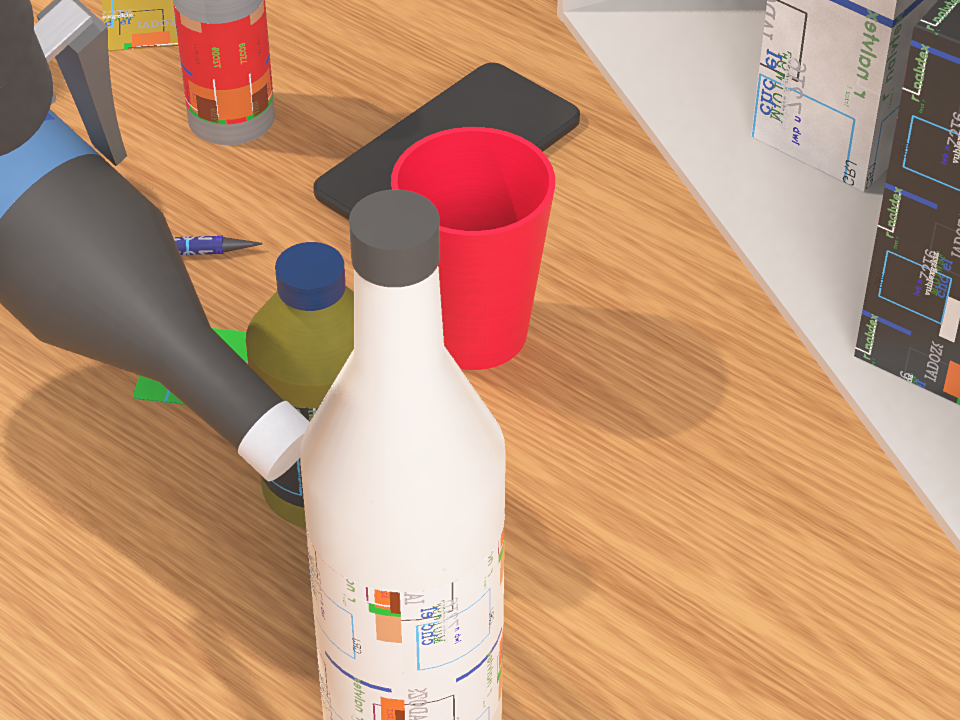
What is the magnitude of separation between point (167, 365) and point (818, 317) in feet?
1.20

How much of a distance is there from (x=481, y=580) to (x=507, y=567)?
183 mm

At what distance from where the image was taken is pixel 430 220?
70.7cm

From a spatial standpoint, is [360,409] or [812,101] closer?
[360,409]

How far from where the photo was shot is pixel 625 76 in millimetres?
1231

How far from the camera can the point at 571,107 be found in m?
1.21

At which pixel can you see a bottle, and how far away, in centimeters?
(125, 291), 88.5 centimeters

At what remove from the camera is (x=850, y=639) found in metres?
0.96

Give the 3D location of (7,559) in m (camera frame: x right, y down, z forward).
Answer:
(-0.219, 0.093, 0.992)

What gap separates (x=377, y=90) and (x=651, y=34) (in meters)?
0.17

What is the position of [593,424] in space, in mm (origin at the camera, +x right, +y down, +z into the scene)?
(56, 32, 1051)

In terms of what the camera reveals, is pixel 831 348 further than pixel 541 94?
No

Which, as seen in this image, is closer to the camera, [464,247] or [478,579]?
[478,579]

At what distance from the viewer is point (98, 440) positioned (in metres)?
1.04

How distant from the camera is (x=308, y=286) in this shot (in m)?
0.92

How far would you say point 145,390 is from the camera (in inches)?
41.97

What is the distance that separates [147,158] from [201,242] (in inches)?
3.47

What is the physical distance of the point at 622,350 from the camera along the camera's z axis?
1.09m
